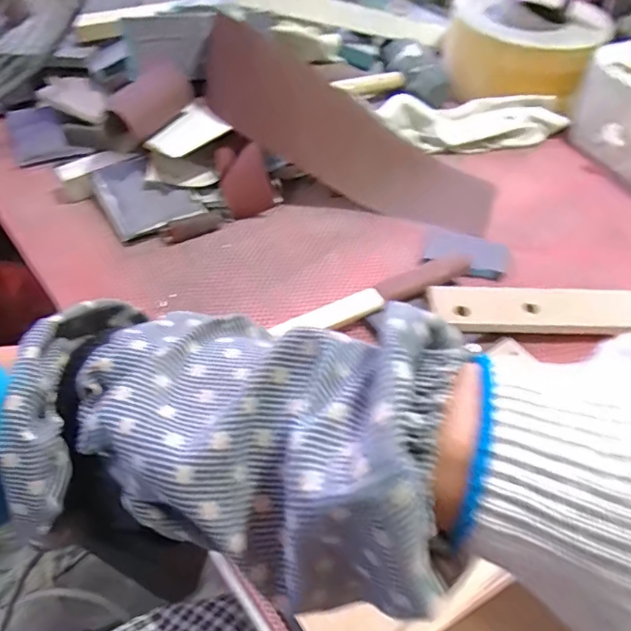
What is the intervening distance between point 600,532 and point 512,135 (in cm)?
72.2

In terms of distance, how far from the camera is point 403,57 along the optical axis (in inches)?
29.84

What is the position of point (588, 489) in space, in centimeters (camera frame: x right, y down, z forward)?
(7.1, 4.5, 13.2)

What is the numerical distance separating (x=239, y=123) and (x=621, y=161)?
1.747 feet

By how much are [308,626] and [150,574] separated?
16.2 centimetres

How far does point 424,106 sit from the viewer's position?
0.745 meters

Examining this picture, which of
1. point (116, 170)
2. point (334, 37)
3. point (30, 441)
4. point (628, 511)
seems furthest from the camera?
point (334, 37)

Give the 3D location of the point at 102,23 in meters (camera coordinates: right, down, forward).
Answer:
(-0.308, -0.421, 0.729)

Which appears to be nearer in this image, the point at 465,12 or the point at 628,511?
the point at 628,511

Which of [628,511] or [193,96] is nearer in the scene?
[628,511]

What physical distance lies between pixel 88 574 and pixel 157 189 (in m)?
0.822

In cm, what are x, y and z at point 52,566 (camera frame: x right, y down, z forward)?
(-52.4, 49.9, 100.5)

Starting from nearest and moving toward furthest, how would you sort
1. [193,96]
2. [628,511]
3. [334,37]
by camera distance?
[628,511], [193,96], [334,37]

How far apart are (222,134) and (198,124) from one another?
0.122 ft

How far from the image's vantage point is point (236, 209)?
2.098 feet

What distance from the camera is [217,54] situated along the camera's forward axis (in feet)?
2.197

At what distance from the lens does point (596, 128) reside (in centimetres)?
71.2

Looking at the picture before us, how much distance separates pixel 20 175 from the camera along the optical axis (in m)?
0.676

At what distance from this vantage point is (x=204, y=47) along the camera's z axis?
26.45 inches

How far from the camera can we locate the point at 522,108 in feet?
2.512

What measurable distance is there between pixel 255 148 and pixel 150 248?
17.9cm

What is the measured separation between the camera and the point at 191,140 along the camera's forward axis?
2.011 feet

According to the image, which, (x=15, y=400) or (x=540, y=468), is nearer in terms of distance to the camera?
(x=540, y=468)
